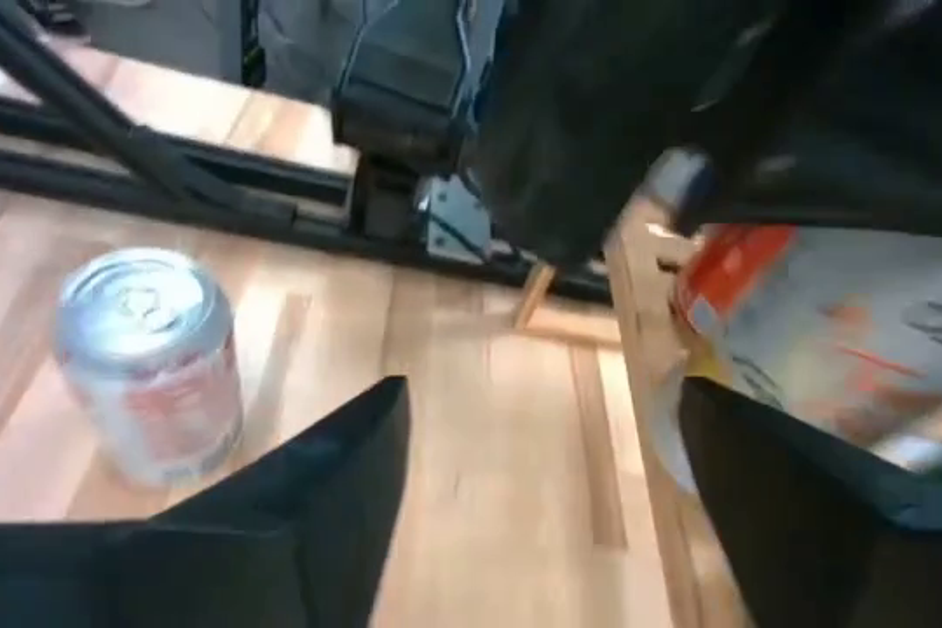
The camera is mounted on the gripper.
The distance from the camera to the can at (147, 316) is 21.8 cm.
To be in line with the can at (147, 316), the fingertips should slide 15.0 cm to the left.
